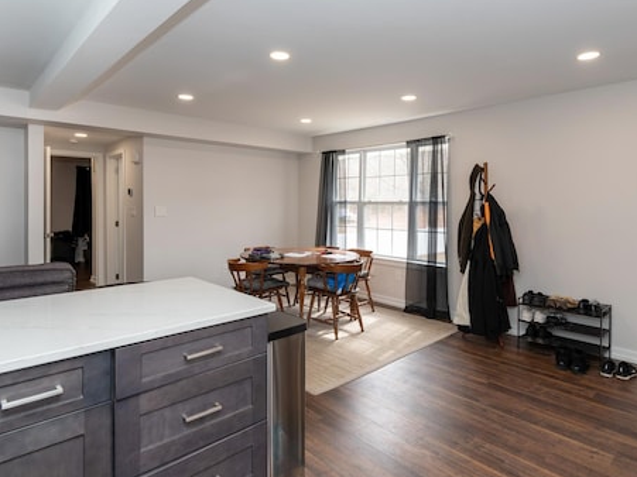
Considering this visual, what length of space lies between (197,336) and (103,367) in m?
0.32

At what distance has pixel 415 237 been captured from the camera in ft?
16.2

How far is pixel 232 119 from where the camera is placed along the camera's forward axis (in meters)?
5.10

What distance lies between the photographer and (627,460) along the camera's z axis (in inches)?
82.2

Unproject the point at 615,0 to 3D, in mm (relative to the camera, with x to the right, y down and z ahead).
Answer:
(1565, -1254, 2048)

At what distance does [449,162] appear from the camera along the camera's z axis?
15.1ft

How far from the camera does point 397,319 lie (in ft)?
15.4

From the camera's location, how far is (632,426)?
2402 mm

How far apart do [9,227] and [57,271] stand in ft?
10.3

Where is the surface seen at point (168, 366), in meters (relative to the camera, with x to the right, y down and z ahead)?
(-0.54, 0.46, 1.50)

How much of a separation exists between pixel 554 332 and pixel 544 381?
0.95 m

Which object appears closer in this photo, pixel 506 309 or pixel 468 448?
pixel 468 448

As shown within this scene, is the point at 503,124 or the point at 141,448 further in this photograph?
the point at 503,124

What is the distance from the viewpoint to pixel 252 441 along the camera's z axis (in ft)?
5.77

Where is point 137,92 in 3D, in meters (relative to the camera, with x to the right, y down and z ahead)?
(-1.71, -1.40, 3.94)

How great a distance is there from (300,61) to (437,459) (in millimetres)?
2765

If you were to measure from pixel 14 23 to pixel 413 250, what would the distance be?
163 inches

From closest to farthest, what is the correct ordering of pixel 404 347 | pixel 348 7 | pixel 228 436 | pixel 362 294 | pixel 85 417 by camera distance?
pixel 85 417 → pixel 228 436 → pixel 348 7 → pixel 404 347 → pixel 362 294

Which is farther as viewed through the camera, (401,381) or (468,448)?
(401,381)

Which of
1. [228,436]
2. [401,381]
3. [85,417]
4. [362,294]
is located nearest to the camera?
[85,417]

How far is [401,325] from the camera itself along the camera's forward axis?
447 cm

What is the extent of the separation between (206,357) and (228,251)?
14.6ft

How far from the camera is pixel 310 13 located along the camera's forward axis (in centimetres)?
228
